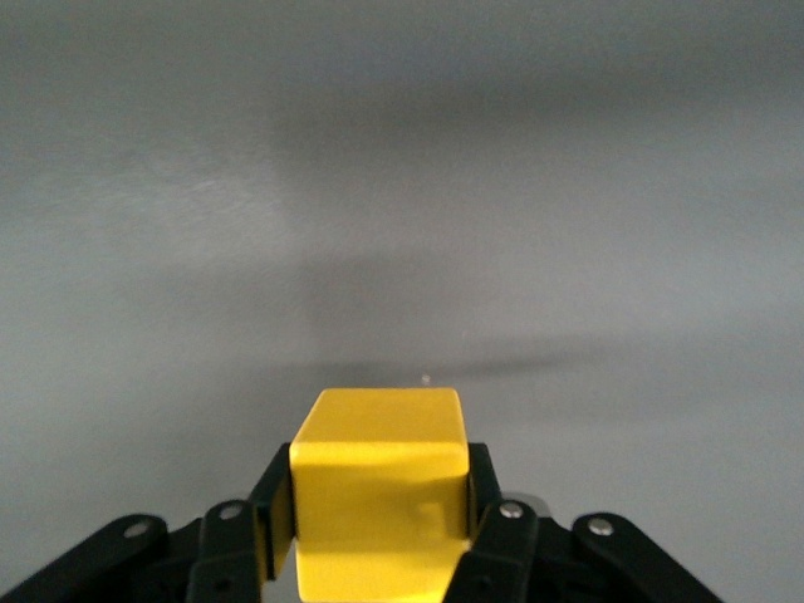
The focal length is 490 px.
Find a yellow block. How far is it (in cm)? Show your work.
Location: (378, 455)
Edge pixels: (294, 495), (466, 495)
Size in the image = 466 - 294 = 172 px
Actual size ≈ 4.5 cm
Distance from the camera = focal length × actual size / size in the image = 490 × 4.5 / 172 = 12.8 cm
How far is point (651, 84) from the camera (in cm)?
23.1
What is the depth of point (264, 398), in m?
0.280
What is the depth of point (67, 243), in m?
0.264
